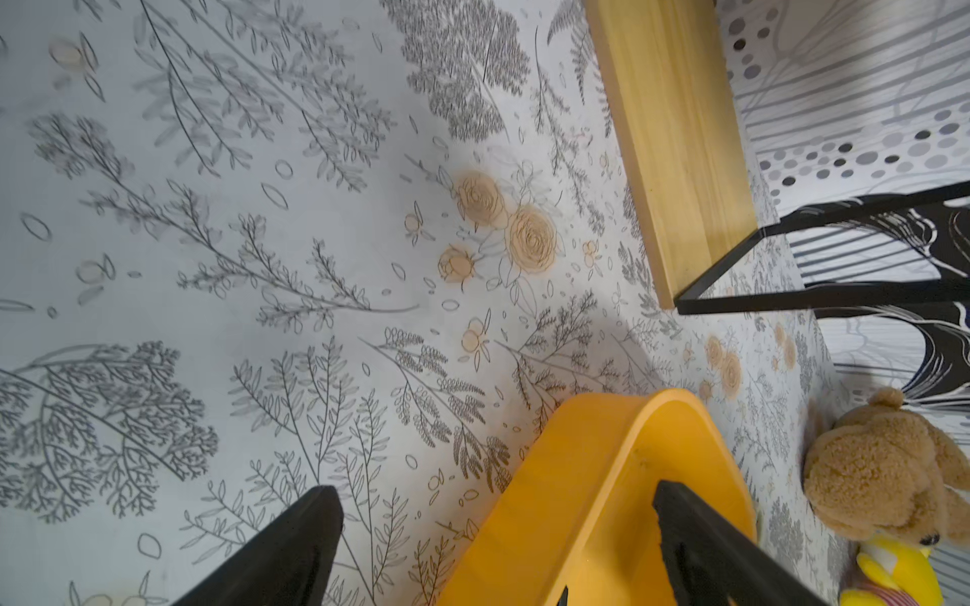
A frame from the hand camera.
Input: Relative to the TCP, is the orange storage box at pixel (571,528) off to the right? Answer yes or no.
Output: Yes.
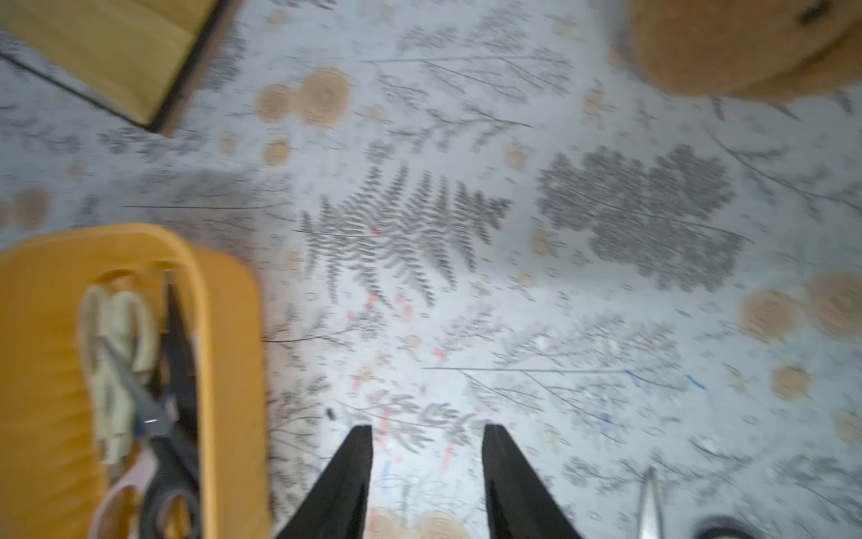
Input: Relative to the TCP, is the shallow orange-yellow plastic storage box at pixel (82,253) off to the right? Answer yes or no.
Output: No.
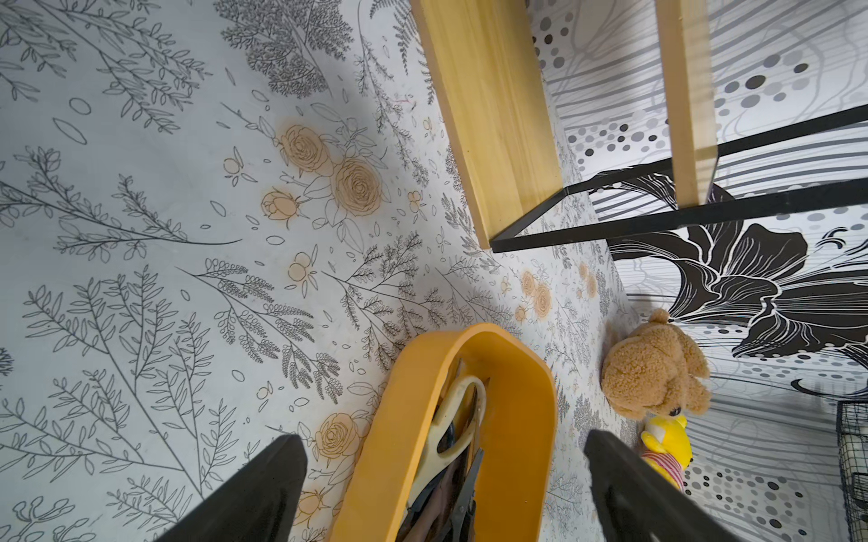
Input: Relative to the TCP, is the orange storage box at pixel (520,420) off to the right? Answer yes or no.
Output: Yes.
